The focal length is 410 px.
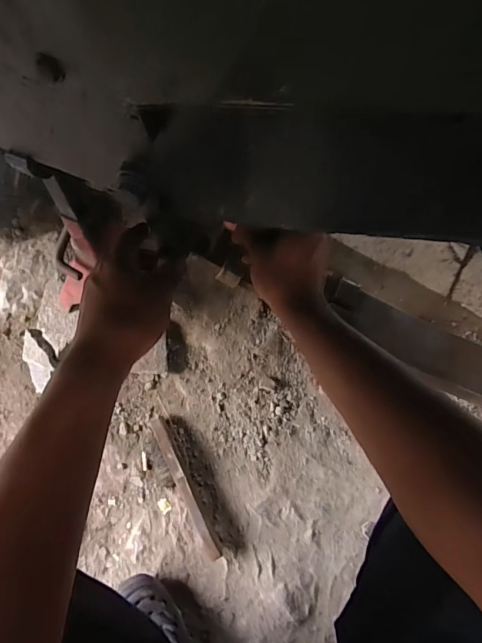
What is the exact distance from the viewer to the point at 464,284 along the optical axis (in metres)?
0.778

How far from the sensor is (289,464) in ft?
2.185

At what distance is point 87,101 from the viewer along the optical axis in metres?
0.305

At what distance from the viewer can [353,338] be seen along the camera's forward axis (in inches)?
13.46

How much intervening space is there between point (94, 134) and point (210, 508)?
1.830 feet

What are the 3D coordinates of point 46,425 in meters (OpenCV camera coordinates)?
(-0.120, 0.064, 0.249)

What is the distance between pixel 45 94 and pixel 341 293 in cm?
34.4

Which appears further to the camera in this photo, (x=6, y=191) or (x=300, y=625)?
(x=6, y=191)

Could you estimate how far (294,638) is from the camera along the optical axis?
582mm

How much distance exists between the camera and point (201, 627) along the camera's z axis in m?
0.596

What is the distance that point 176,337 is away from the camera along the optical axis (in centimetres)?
74.6

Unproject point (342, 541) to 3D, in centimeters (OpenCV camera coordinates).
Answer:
(15.6, 33.7, 62.2)

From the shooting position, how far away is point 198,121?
0.355 m

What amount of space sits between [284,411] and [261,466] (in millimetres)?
99

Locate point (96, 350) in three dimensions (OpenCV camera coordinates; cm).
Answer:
(-9.9, 2.0, 27.7)

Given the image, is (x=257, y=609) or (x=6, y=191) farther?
(x=6, y=191)

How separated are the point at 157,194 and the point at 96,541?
22.11 inches

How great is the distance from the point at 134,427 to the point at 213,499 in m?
0.179

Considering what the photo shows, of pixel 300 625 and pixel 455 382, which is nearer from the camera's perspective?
pixel 455 382

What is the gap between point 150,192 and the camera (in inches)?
14.04

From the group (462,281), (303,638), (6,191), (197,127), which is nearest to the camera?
(197,127)

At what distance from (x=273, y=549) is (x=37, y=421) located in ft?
1.659

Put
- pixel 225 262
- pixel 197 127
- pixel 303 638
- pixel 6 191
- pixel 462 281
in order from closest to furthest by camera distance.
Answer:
pixel 197 127 < pixel 225 262 < pixel 303 638 < pixel 6 191 < pixel 462 281
